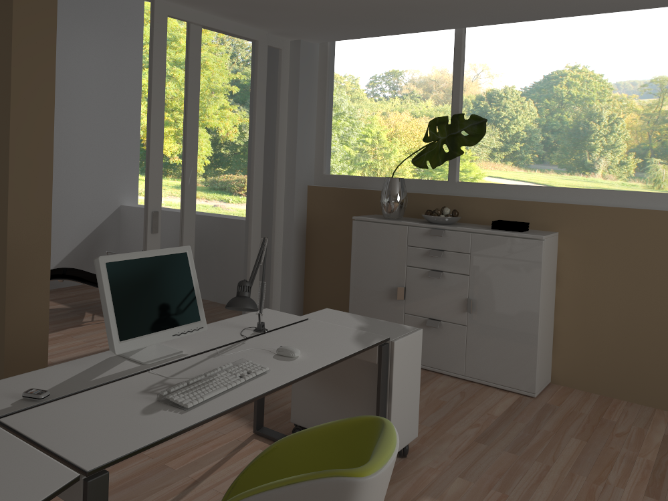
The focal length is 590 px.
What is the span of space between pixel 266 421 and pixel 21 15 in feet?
8.81

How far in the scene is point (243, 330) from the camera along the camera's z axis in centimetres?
294

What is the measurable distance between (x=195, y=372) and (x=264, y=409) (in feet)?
4.87

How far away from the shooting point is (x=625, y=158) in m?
4.02

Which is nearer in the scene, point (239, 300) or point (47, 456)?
point (47, 456)

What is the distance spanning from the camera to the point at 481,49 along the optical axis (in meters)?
4.50

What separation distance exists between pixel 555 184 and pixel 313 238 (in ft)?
7.26

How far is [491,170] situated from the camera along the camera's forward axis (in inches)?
180

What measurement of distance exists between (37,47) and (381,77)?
2.80 m

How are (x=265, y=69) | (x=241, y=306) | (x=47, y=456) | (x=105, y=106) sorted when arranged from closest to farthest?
(x=47, y=456) → (x=241, y=306) → (x=265, y=69) → (x=105, y=106)

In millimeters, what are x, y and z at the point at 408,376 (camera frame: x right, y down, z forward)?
(376, 633, 3077)

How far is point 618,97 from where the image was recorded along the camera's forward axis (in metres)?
3.99

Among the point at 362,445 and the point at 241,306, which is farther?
the point at 241,306

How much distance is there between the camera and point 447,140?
4368mm

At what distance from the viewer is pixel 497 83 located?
446cm

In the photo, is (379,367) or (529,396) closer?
(379,367)

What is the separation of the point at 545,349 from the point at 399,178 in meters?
1.63

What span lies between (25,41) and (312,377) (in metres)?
2.44

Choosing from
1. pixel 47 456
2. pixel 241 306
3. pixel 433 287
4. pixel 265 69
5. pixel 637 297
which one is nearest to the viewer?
pixel 47 456

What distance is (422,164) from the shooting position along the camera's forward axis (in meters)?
4.54

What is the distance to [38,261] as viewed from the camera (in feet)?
11.3

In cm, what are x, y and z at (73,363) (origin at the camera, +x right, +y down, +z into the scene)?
(-103, 44, 240)

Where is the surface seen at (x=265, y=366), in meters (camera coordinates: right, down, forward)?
(-0.28, 0.46, 2.46)
